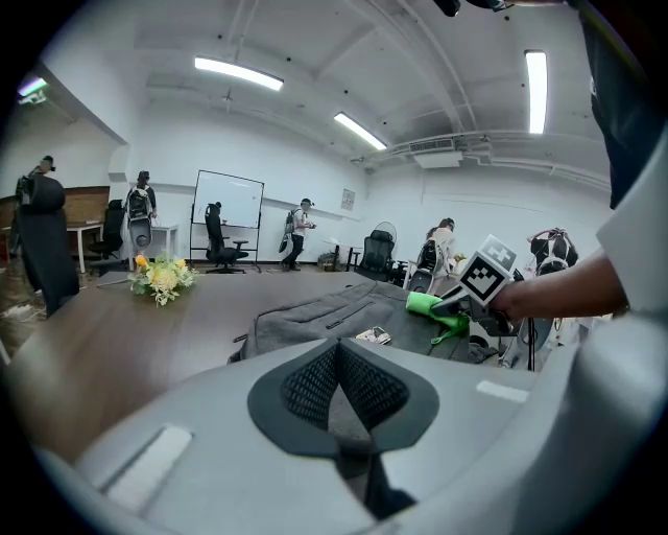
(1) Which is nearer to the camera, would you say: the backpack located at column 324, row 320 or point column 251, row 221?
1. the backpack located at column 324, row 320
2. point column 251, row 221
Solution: 1
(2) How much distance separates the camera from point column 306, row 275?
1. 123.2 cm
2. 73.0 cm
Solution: 2
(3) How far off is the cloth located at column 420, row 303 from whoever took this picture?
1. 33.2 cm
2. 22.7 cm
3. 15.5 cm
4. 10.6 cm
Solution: 1
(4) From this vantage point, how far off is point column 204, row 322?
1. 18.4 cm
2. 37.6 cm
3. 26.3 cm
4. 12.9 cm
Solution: 3
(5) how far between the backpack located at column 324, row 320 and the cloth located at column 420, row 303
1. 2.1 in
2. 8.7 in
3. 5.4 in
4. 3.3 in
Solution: 2
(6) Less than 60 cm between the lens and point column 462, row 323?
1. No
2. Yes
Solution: 2
